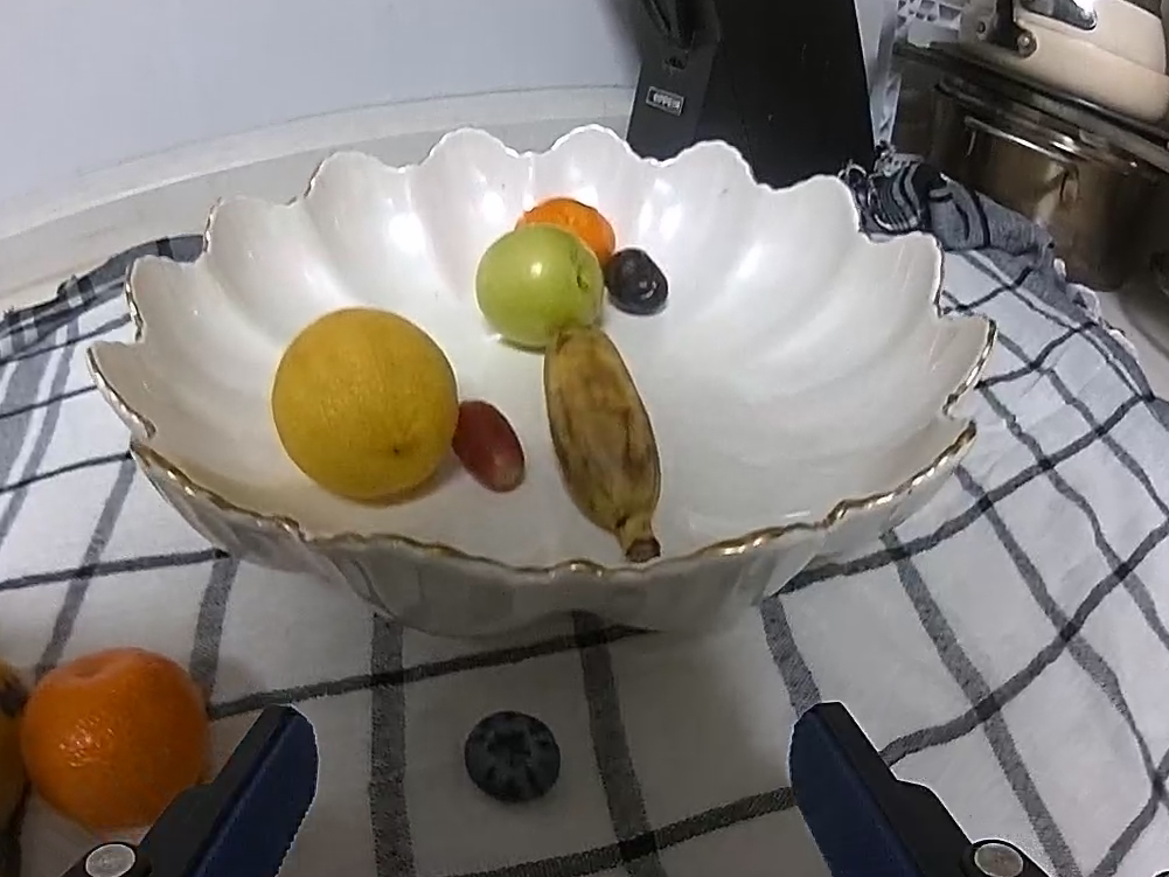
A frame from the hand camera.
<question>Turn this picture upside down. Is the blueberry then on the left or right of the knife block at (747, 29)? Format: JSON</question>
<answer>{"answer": "right"}</answer>
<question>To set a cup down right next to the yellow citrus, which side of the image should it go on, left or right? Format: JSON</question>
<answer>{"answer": "left"}</answer>
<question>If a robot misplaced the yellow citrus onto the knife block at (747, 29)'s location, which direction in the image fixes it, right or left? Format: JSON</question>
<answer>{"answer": "left"}</answer>
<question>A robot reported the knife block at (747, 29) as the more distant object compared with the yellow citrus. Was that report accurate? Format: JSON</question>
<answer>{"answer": "yes"}</answer>
